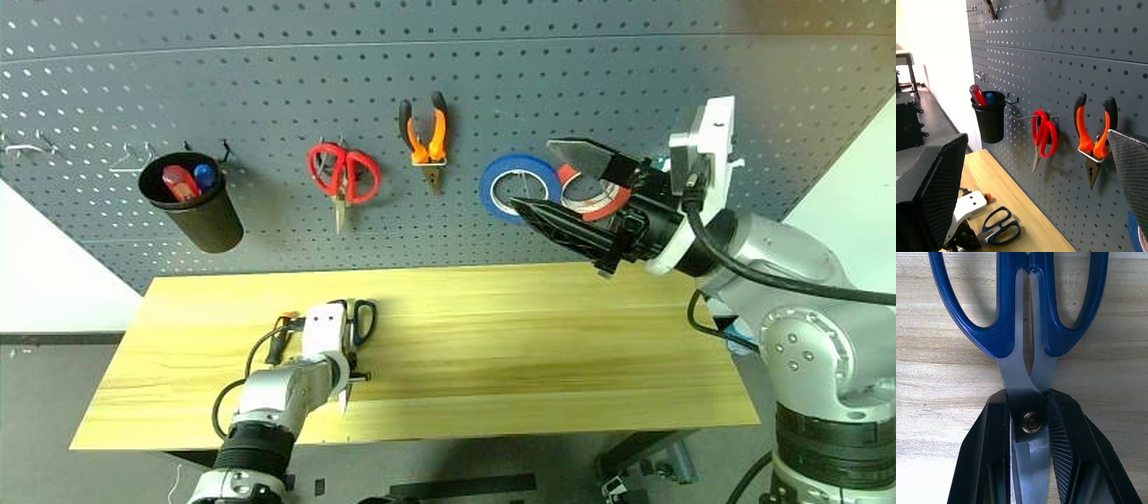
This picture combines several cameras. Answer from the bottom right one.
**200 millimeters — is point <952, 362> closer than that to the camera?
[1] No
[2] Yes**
[2]

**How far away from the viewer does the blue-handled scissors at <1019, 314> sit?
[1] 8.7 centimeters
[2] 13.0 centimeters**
[1]

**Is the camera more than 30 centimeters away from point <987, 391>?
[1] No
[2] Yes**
[1]

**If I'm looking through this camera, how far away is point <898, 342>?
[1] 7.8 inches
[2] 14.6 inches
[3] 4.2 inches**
[3]

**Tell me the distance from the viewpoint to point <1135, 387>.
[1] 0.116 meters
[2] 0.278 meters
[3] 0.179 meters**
[1]

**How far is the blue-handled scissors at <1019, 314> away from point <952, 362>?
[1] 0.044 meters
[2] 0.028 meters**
[1]

